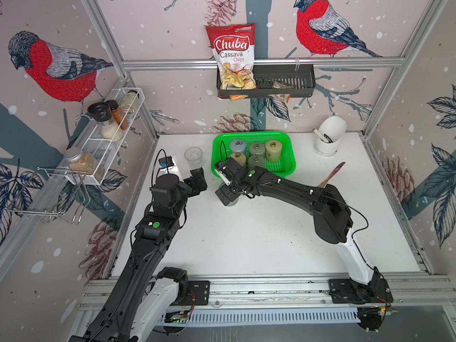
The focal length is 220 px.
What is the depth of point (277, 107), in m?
1.178
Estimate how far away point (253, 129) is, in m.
1.259
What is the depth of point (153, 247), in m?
0.489
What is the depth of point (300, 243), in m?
0.847
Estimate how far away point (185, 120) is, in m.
1.213
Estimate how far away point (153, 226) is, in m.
0.522
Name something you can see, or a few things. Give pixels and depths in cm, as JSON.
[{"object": "white utensil handle", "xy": [322, 137], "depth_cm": 106.1}, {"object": "aluminium base rail", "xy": [268, 292], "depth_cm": 75.7}, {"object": "orange spice bottle", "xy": [117, 113], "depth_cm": 76.3}, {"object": "wire hanging rack", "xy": [76, 172], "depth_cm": 60.8}, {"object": "black lid spice jar", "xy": [101, 112], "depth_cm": 68.7}, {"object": "pale spice jar", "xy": [128, 99], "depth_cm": 87.5}]
